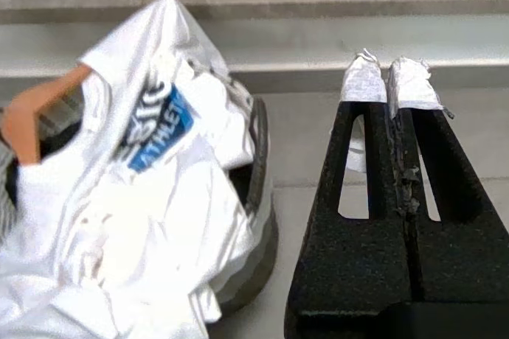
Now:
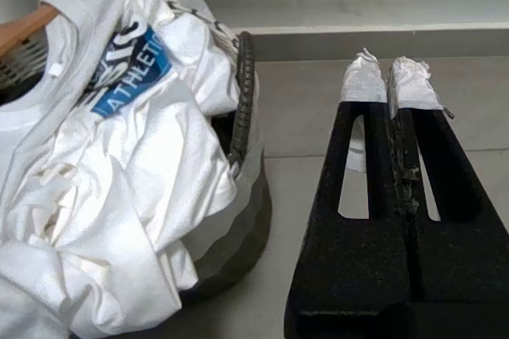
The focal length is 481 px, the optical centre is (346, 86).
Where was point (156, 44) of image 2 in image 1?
[179, 102]
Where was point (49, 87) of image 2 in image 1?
[88, 141]
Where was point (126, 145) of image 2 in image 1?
[159, 198]
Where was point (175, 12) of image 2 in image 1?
[195, 71]
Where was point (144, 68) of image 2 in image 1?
[171, 126]
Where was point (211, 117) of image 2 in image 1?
[229, 170]
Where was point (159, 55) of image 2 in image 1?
[183, 113]
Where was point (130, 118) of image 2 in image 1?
[161, 171]
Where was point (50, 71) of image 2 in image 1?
[87, 126]
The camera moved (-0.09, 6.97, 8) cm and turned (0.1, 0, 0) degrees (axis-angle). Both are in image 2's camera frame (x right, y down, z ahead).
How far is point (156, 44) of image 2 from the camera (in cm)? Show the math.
Match in image 1: (179, 102)
Lens distortion: small
With the camera's turn undone = (179, 102) rotated by (-0.1, 0, 0) degrees = (179, 103)
Disparity in y = 103 - 44 = 59 px
Pixels from centre = 103 - 86 = 17 px
Depth = (focal length × move down - pixels from centre × move ahead) / disparity = (481 × 6.97 - 17 × 8) / 59 = (3352.57 - 136) / 59 = 3216.57 / 59 = 54.5 cm
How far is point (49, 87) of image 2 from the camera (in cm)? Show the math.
Match in image 1: (88, 141)
Lens distortion: small
With the camera's turn undone = (88, 141) rotated by (-0.1, 0, 0) degrees = (88, 142)
Disparity in y = 142 - 87 = 55 px
Pixels from centre = 142 - 86 = 56 px
Depth = (focal length × move down - pixels from centre × move ahead) / disparity = (481 × 6.97 - 56 × 8) / 55 = (3352.57 - 448) / 55 = 2904.57 / 55 = 52.8 cm
